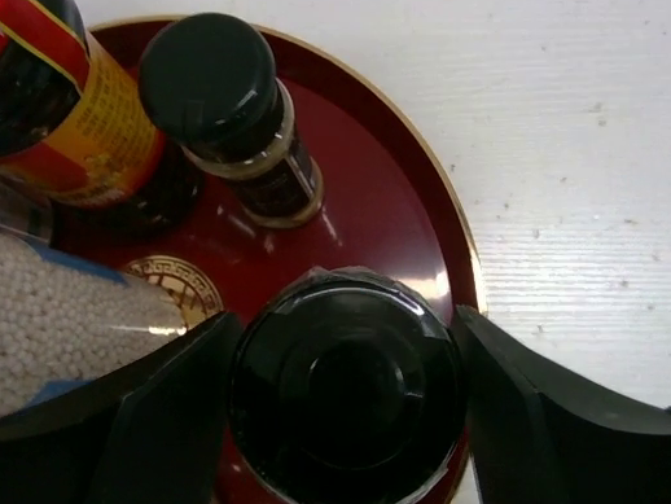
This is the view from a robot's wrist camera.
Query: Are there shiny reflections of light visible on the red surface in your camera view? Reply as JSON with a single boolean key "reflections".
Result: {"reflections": true}
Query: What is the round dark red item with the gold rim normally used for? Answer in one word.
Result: Serving
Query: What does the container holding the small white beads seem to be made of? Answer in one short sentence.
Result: It seems to be made of clear plastic.
Query: The tray at (451, 211), left of the hand or right of it? Reply in plain English.
Result: Pretty sure it's right.
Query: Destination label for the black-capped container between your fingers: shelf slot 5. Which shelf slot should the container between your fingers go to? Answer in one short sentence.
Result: It should go to shelf slot 5.
Query: Distance the end effector must still advance to come level with the smaller black-capped shaker at (224, 101)? Measure in centimeters. Roughly is fine. Reply in plain English.
Result: Around 4 cm forward.
Query: hand lined up w/ the smaller black-capped shaker at (224, 101) to within 3 cm? Reply YES or NO.
Result: NO
